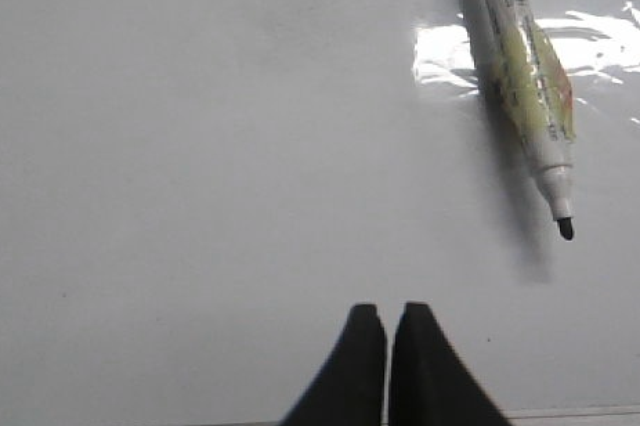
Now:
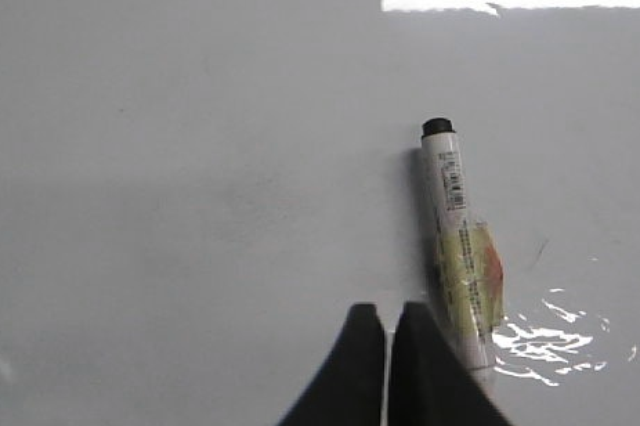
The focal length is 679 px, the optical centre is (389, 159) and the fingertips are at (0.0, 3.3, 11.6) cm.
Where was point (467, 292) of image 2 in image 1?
[533, 87]
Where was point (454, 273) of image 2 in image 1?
[517, 72]
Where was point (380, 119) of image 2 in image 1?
out of view
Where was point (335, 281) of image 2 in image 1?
[385, 102]
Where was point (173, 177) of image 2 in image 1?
[207, 7]
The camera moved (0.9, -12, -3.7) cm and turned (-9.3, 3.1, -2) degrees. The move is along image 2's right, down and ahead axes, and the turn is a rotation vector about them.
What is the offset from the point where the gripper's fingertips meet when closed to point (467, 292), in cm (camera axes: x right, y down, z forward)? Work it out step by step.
Same point in image 1: (533, 87)
Lens distortion: small
Corrected for the turn = (533, 87) rotated by (9.3, -3.1, 2) degrees = (503, -21)
Disparity in y = -21 - 292 = -313 px
Pixels from centre = -21 - 159 = -180 px
Depth = (focal length · move down - pixels from centre · move ahead) / disparity = (679 · (-12) - (-180) · (-3.7)) / (-313) = (-8148 - 666) / (-313) = -8814 / (-313) = 28.2 cm
Right of the camera = (x - centre x) · depth / focal length = (467 - 389) · 28.2 / 679 = 3.2 cm
Down from the camera = (y - centre y) · depth / focal length = (292 - 159) · 28.2 / 679 = 5.5 cm
Offset = (right, down, depth) - fingertips = (3.2, 5.5, 28.2) - (0.0, 3.3, 11.6) = (3.2, 2.2, 16.6) cm
Would the fingertips close on that exact spot? no
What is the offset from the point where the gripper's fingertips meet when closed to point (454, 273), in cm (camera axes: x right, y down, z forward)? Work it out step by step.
Same point in image 1: (517, 72)
Lens distortion: small
Corrected for the turn = (517, 72) rotated by (9.3, -3.1, 2) degrees = (488, -38)
Disparity in y = -38 - 273 = -311 px
Pixels from centre = -38 - 159 = -197 px
Depth = (focal length · move down - pixels from centre · move ahead) / disparity = (679 · (-12) - (-197) · (-3.7)) / (-311) = (-8148 - 728.9) / (-311) = -8876.9 / (-311) = 28.5 cm
Right of the camera = (x - centre x) · depth / focal length = (454 - 389) · 28.5 / 679 = 2.7 cm
Down from the camera = (y - centre y) · depth / focal length = (273 - 159) · 28.5 / 679 = 4.8 cm
Offset = (right, down, depth) - fingertips = (2.7, 4.8, 28.5) - (0.0, 3.3, 11.6) = (2.7, 1.5, 16.9) cm
Would the fingertips close on that exact spot? no
